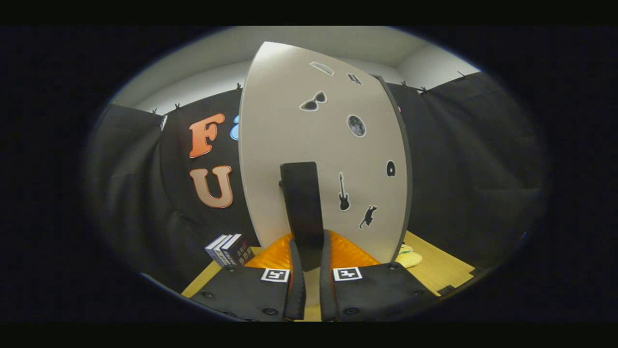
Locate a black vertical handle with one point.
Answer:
(300, 193)

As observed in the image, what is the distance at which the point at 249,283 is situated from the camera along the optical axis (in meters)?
0.063

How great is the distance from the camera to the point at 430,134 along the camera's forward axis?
2.874 ft

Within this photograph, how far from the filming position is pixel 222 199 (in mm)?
895

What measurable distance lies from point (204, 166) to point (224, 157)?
17.6cm

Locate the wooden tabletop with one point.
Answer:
[444,270]

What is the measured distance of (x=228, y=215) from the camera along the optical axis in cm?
90.2

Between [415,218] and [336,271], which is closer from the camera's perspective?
[336,271]

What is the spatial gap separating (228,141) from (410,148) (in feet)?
3.916

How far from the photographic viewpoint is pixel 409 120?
0.889 m

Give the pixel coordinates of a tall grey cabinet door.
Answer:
(289,135)

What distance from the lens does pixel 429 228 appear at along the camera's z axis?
2.895 ft

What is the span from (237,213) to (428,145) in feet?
4.616

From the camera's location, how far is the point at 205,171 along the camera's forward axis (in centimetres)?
88.5

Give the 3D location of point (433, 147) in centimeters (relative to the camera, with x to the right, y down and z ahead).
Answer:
(88.2, -27.5, 87.5)

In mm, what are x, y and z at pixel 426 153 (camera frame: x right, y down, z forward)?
(799, -216, 888)

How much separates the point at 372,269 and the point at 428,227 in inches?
47.51

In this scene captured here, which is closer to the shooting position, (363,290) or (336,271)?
(363,290)

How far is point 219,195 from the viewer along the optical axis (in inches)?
35.15
